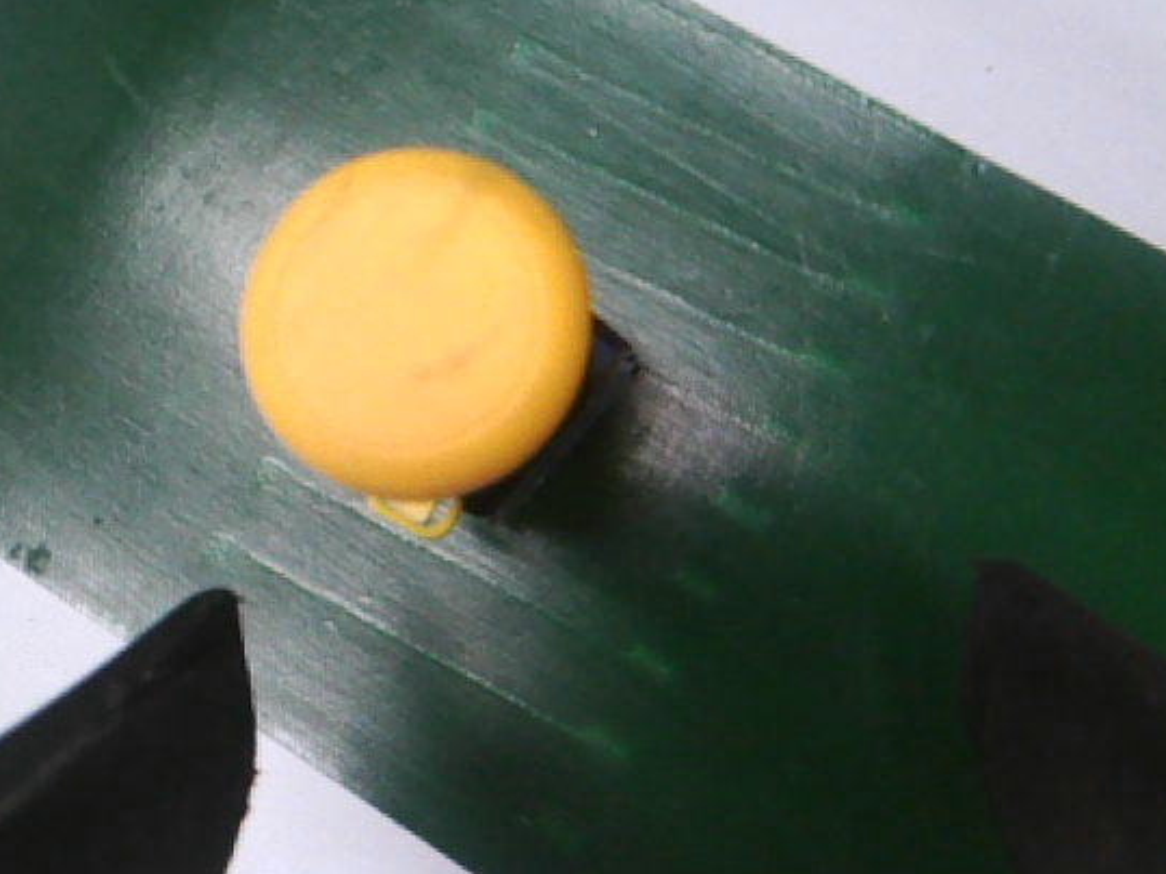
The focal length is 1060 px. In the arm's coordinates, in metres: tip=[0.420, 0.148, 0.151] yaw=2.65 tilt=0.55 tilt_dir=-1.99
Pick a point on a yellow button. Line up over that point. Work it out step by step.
Yellow button: at (418, 329)
Going straight down, the gripper lands at: (637, 629)
Offset right in the image ≈ -0.019 m
Offset up in the image ≈ 0.034 m
Image right, in the arm's axes = (cos(yaw), sin(yaw)) = (cos(2.65), sin(2.65)) = (-0.882, 0.472)
Image up, in the arm's axes = (-sin(yaw), cos(yaw)) = (-0.472, -0.882)
Move = offset right × image right + offset up × image up = -0.019 × (-0.882, 0.472) + 0.034 × (-0.472, -0.882) = (0.001, -0.039) m
New position = tip + move = (0.420, 0.148) + (0.001, -0.039) = (0.421, 0.109) m
Distance to move = √(0.001² + (-0.039)²) = 0.039 m
Lined up before the move (within 0.02 m)? 0.039 ≥ 0.02, so no
